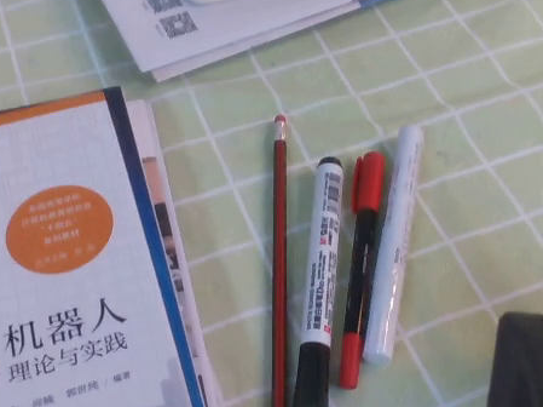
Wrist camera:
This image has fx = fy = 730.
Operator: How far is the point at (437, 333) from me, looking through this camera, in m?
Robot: about 0.364 m
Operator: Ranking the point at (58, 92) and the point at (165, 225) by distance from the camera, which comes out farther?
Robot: the point at (58, 92)
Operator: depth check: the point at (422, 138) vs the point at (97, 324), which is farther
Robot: the point at (422, 138)
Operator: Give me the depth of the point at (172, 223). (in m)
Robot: about 0.401 m
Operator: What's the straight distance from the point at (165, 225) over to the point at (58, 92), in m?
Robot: about 0.128 m
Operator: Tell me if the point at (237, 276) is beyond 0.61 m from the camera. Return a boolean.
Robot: false
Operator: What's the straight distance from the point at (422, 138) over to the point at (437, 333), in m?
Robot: about 0.125 m
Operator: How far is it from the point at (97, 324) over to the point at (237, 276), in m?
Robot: about 0.083 m
